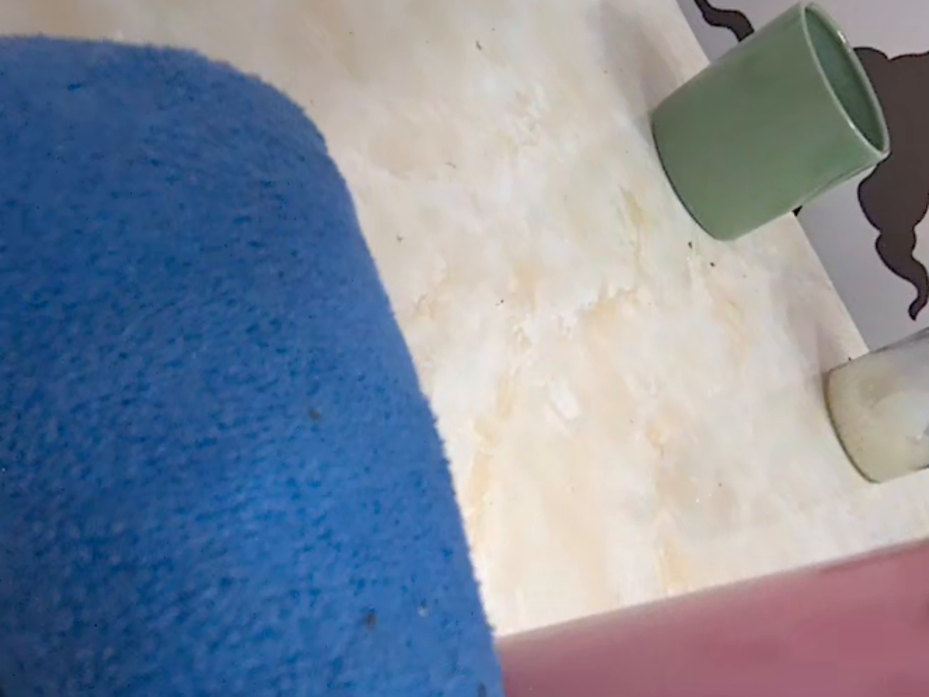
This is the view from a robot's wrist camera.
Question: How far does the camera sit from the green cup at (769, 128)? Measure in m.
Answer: Roughly 0.427 m.

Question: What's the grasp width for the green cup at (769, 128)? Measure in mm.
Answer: Roughly 75 mm.

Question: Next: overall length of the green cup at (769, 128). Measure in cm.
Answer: Roughly 10.5 cm.

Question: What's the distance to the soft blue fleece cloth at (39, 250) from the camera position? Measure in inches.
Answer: Roughly 2.8 in.

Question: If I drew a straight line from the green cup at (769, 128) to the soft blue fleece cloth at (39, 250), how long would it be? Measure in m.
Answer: Roughly 0.430 m.

